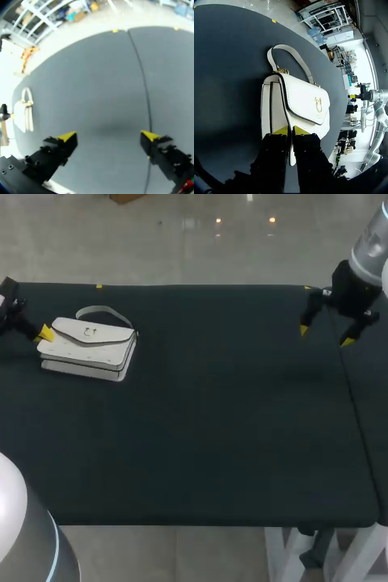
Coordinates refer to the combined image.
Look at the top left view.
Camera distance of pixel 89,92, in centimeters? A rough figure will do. 24 cm
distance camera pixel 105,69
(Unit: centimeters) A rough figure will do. 23 cm
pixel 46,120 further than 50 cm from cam no
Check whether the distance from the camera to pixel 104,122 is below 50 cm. yes
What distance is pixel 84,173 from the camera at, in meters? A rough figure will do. 0.21 m
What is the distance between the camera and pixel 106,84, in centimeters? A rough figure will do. 23 cm
